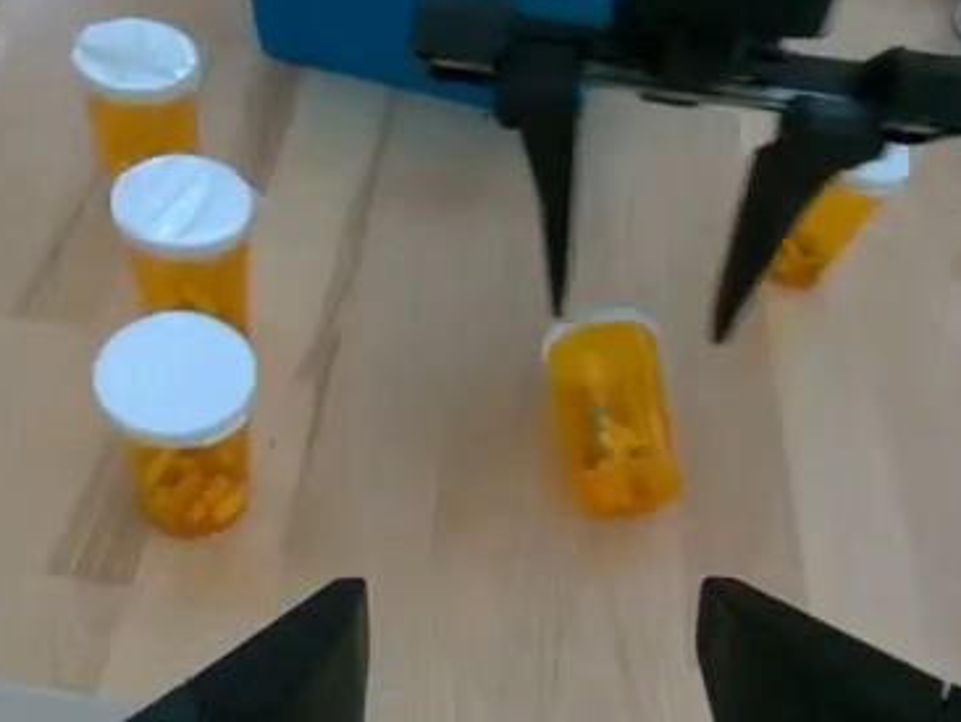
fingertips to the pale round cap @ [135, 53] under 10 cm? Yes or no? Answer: no
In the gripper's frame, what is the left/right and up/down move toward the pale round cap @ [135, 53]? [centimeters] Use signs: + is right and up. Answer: [-12.8, 8.8]
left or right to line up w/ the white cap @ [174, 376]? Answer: left
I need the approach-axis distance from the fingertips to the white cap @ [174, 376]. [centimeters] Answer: 13.8
